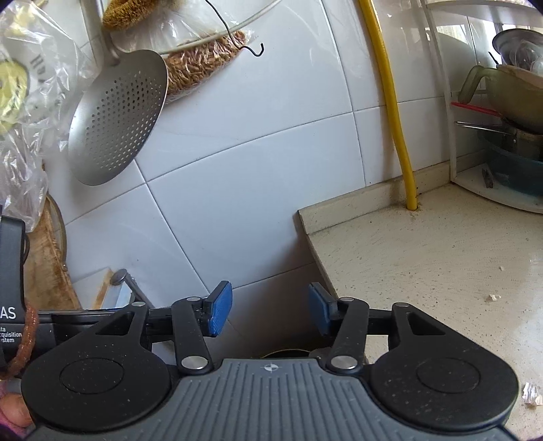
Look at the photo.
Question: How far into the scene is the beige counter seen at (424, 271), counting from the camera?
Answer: 272 mm.

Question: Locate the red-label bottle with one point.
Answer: Not in frame.

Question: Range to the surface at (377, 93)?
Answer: 324 mm.

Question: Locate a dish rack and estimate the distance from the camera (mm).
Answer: (453, 144), 358 mm

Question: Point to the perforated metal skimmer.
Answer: (117, 119)

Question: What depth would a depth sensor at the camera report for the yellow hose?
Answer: 325 mm.

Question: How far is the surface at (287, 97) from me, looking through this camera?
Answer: 314 mm.

